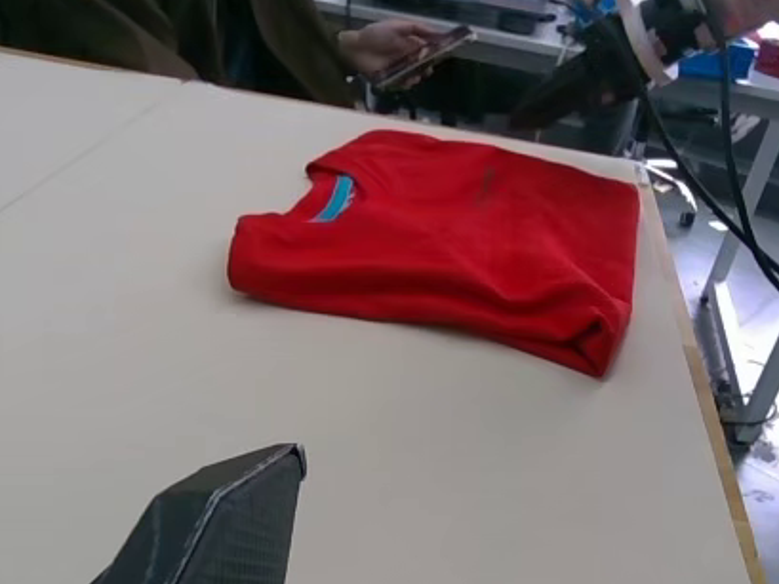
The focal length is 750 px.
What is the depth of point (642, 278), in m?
0.46
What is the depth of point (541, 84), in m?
0.53
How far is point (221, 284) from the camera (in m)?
0.38
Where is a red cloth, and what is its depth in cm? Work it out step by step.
Position in the image: (490, 242)
Edge pixels: (296, 205), (631, 280)
Apparent size = √((631 − 296)² + (280 − 205)²) = 343 px
Physical size ≈ 20.8 cm
Distance = focal length × physical size / apparent size = 750 × 20.8 / 343 = 45.5 cm
